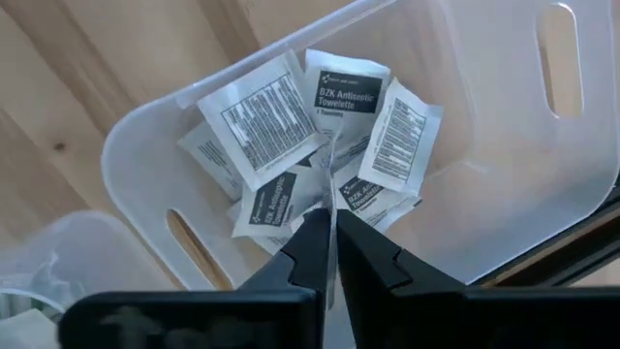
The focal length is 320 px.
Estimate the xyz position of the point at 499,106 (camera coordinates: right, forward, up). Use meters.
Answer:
(0.132, 0.216, 0.046)

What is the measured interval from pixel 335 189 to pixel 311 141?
30 mm

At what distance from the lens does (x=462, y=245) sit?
249mm

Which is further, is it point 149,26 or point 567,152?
point 567,152

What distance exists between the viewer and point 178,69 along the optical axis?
16.9cm

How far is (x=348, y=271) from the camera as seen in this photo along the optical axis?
0.089 metres

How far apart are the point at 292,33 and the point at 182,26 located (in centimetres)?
5.8

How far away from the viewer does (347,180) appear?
17.9 cm

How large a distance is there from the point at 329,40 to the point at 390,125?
6.0 cm

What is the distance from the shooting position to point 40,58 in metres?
0.155

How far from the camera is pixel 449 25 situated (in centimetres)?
19.2

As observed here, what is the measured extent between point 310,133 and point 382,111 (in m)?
0.040

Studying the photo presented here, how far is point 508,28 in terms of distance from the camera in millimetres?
202

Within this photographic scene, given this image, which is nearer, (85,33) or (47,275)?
(85,33)

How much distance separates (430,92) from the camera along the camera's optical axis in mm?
203

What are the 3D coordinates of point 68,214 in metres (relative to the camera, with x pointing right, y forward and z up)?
(-0.139, 0.181, -0.024)

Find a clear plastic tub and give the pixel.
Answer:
[484,184]
